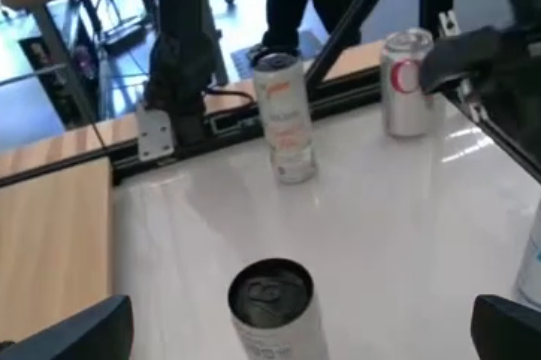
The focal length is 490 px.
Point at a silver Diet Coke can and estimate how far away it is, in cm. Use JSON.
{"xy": [408, 106], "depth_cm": 60.6}
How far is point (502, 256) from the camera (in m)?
0.481
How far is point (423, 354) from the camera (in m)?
0.423
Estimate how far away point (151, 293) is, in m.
0.532
